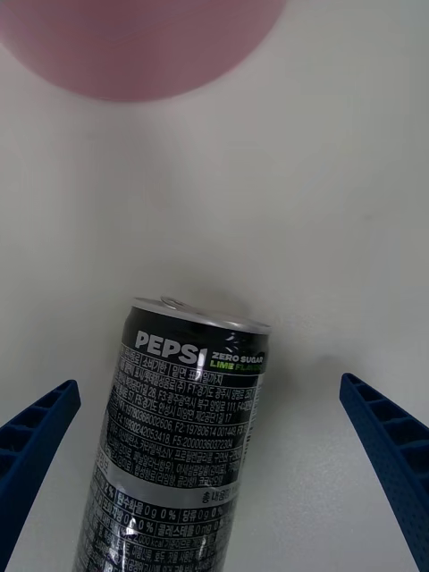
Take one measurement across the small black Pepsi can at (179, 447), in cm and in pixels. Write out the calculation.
Real span ≈ 4.9 cm
Edge pixels: (101, 431), (243, 461)
Span in the image = √((243 − 101)² + (461 − 431)²) = 145 px
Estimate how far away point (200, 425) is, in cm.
10.4
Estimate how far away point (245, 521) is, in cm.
14.3
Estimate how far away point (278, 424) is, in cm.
14.6
